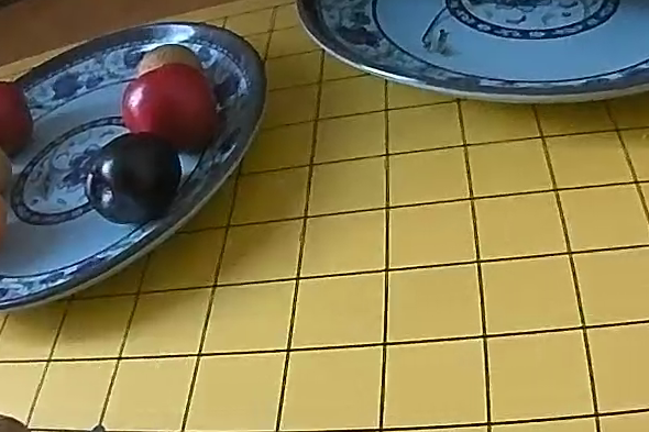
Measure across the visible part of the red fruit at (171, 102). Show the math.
Real size ~ 3.1 cm
Endpoints: (127, 86), (216, 119)
Apparent size = sqrt((216 - 127)**2 + (119 - 86)**2) = 95 px
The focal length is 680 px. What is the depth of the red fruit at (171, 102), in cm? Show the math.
Depth = focal length * real size / apparent size = 680 * 3.1 / 95 = 22.2 cm
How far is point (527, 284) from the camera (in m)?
0.151
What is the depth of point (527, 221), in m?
0.162
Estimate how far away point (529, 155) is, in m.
0.177
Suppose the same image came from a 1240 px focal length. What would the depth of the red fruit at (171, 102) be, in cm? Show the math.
Depth = focal length * real size / apparent size = 1240 * 3.1 / 95 = 40.5 cm
